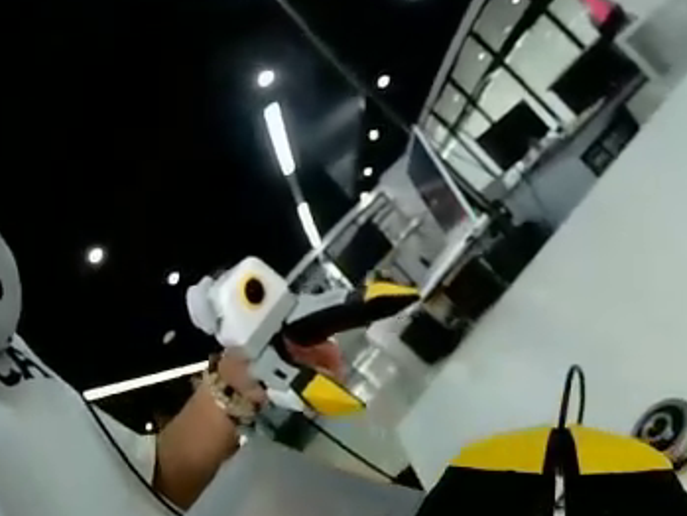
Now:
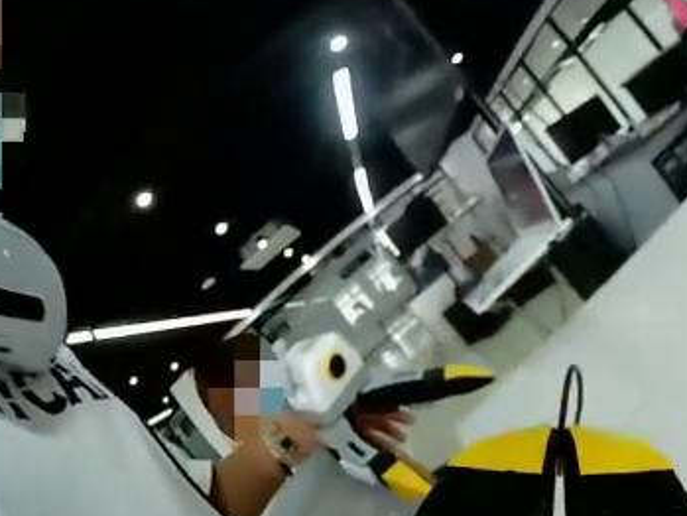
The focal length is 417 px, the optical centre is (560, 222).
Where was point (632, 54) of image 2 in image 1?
[556, 56]
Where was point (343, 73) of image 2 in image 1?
[274, 108]
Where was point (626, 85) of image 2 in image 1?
[553, 88]
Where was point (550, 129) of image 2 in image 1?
[480, 139]
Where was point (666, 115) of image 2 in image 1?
[591, 110]
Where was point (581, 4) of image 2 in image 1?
[503, 14]
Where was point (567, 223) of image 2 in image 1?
[483, 219]
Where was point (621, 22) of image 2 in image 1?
[542, 27]
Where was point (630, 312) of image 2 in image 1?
[543, 289]
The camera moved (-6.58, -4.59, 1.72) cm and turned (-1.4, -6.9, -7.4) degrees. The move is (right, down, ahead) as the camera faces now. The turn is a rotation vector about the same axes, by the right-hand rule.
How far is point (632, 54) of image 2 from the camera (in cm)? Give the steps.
In image 1: (556, 56)
Lens distortion: too large to triangulate
Estimated depth ~ 366.0 cm
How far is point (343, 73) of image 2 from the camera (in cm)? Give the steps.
In image 1: (274, 108)
Lens distortion: too large to triangulate
Estimated depth ~ 252.1 cm
